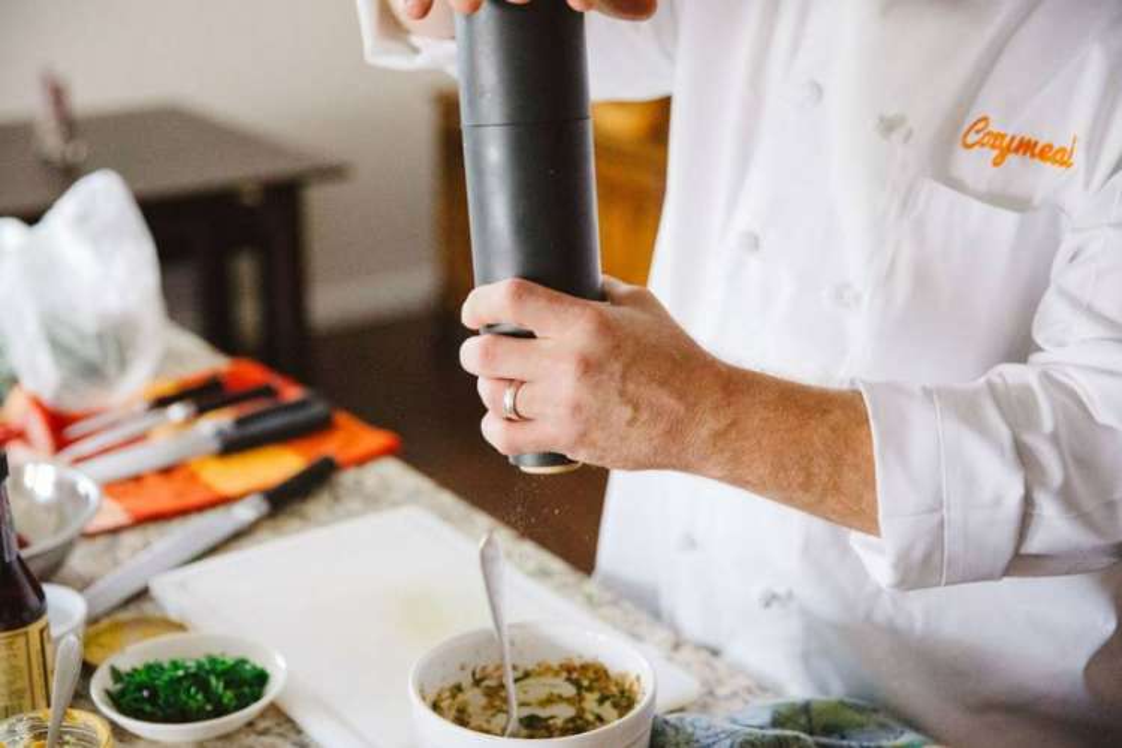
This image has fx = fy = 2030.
Operator: Determine the distance from the small gold dish located at column 124, row 635 to the knife located at column 213, row 440.
Robot: roughly 11 inches
Operator: Planning a pinch grasp on the rolled sleeve located at column 941, row 486: how wide is it?
Robot: roughly 4 inches
Operator: What is the distance between the camera and the metal spoon located at column 498, row 620?
Robot: roughly 43 inches
Operator: How much length does the white bowl located at column 189, row 651 have?
Robot: roughly 4 inches
